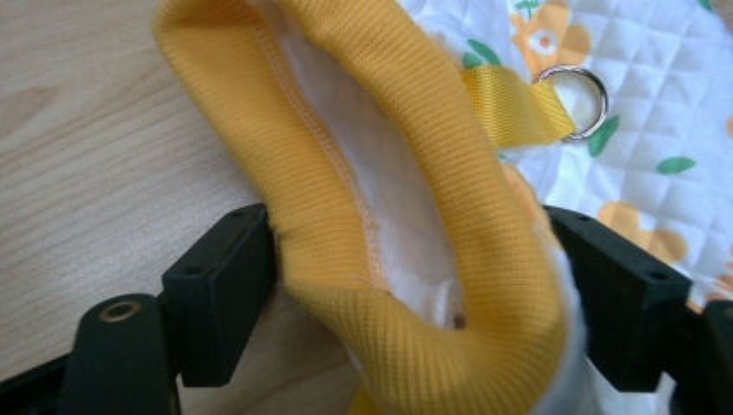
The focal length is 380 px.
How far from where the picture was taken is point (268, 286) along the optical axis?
0.289ft

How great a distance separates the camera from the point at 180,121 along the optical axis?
115mm

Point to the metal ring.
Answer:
[578, 99]

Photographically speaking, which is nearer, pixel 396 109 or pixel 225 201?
pixel 396 109

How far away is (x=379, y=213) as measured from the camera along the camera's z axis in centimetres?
9.1

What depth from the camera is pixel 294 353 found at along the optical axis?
9.8cm

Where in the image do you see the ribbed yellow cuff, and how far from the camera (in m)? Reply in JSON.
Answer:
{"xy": [415, 260], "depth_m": 0.086}

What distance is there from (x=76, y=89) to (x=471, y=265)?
0.127 m

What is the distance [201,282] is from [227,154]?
62 millimetres

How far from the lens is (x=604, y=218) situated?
0.108 metres

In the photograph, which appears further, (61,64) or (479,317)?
(61,64)

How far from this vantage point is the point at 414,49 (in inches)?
3.19

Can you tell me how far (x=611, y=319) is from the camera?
2.65 inches

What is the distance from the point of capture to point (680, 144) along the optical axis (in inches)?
4.08

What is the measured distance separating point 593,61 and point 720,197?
5.3 cm

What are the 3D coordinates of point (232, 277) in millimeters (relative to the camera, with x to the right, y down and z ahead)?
(-24, 13, 68)

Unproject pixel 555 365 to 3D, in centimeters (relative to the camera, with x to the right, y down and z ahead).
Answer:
(2.7, 2.3, 5.4)

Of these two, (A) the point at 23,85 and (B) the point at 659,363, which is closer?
(B) the point at 659,363

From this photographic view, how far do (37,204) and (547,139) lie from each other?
14.1 cm
